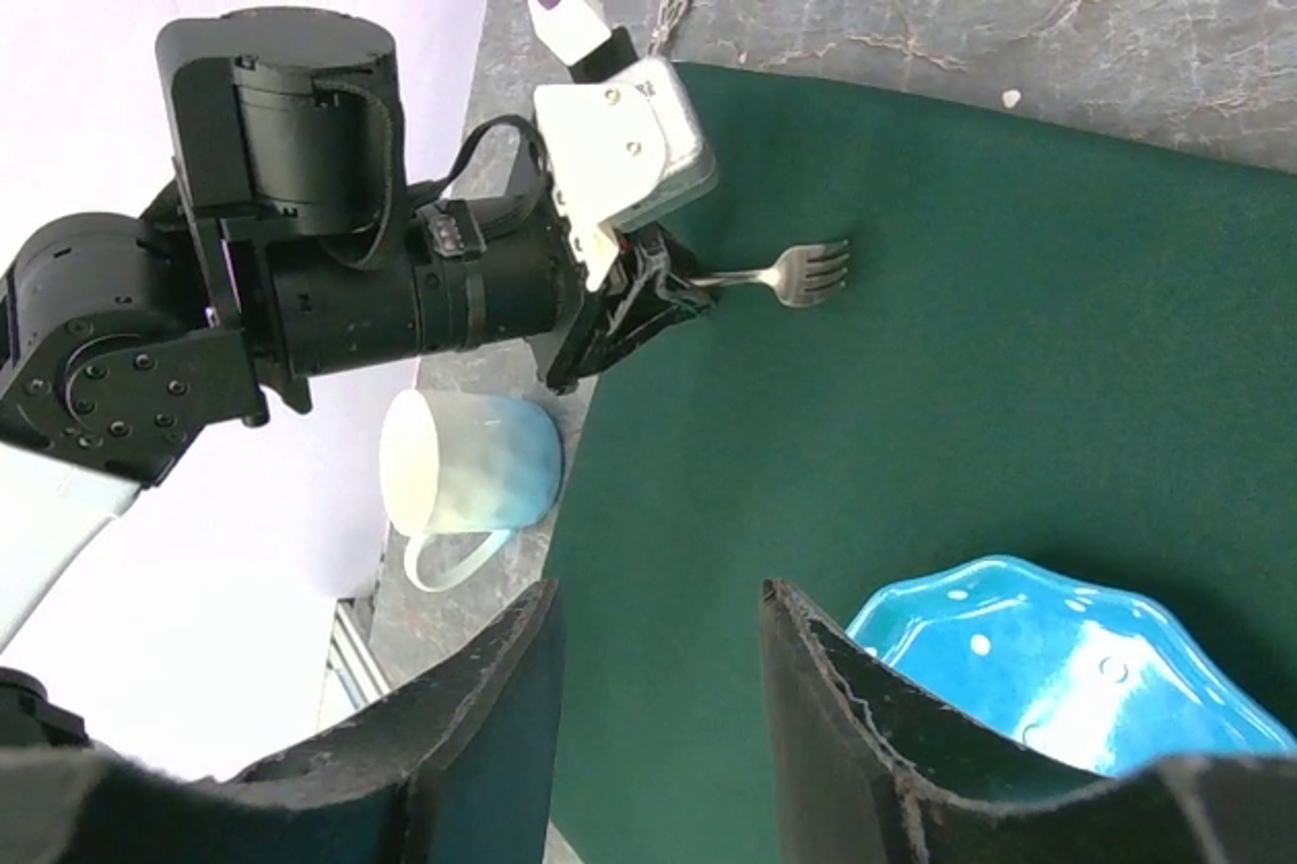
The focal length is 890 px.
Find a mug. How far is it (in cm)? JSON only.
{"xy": [471, 444], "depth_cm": 52.5}
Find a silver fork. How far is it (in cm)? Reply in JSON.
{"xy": [805, 277], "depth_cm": 38.4}
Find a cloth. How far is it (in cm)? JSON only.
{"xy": [1168, 370], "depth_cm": 27.6}
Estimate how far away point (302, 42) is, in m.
0.26
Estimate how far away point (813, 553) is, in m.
0.40
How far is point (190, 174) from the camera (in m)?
0.26
